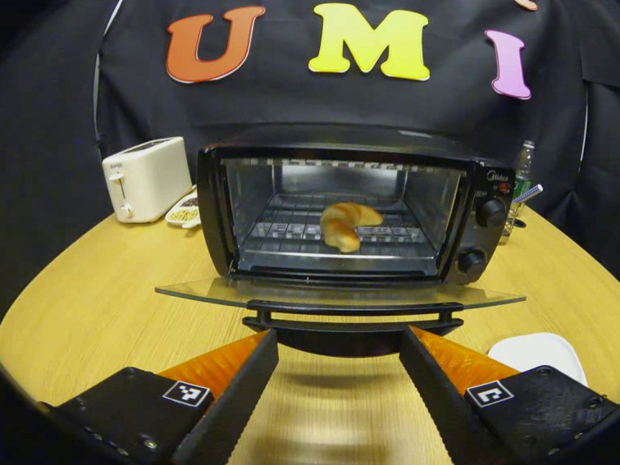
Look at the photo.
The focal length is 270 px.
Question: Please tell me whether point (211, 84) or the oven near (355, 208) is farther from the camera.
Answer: Point (211, 84) is the more distant one.

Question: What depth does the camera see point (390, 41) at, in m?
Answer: Estimated at 0.478 metres.

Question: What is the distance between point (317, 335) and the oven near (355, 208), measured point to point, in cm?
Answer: The distance is about 21.2 centimetres.

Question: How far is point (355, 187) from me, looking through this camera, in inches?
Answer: Close to 17.4 inches.

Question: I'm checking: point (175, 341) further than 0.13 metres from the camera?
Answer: yes

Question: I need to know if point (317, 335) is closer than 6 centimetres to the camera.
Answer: no

